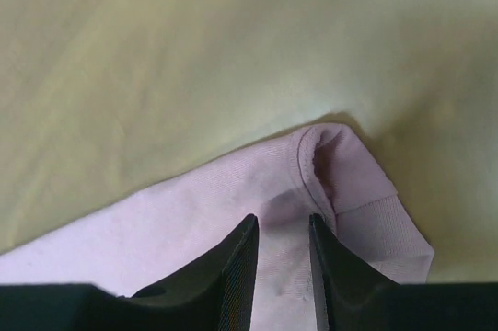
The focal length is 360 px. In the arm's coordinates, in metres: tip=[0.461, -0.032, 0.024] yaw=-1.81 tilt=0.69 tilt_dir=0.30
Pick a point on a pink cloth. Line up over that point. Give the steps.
Pink cloth: at (127, 245)
Spot straight below the gripper: (289, 215)
Offset right in the image ≈ -0.099 m
Offset up in the image ≈ -0.032 m
Image right, in the arm's axes = (cos(yaw), sin(yaw)) = (cos(-1.81), sin(-1.81)) = (-0.237, -0.972)
Image up, in the arm's axes = (-sin(yaw), cos(yaw)) = (0.972, -0.237)
Move = offset right * image right + offset up * image up = -0.099 * (-0.237, -0.972) + (-0.032) * (0.972, -0.237) = (-0.008, 0.104) m
Target = tip + move = (0.461, -0.032) + (-0.008, 0.104) = (0.453, 0.072) m
Length of the move = sqrt((-0.008)^2 + 0.104^2) = 0.104 m
Already lined up (within 0.02 m)? 0.104 >= 0.02, so no
